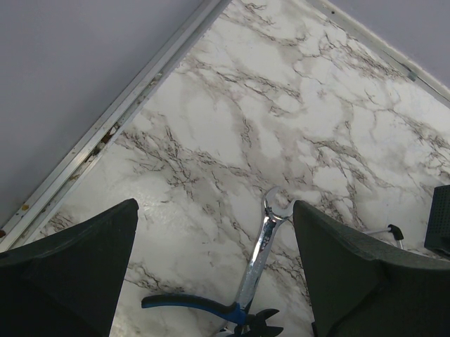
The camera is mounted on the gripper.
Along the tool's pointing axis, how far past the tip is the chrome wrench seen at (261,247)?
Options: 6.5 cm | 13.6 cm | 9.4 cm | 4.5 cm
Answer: 6.5 cm
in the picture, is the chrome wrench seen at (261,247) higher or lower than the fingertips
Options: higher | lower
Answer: lower
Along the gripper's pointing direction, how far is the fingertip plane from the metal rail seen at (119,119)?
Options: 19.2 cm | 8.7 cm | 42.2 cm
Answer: 19.2 cm
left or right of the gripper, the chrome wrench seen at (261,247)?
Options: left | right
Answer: right
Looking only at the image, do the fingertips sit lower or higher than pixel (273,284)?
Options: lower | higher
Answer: higher
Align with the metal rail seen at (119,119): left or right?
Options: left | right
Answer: left
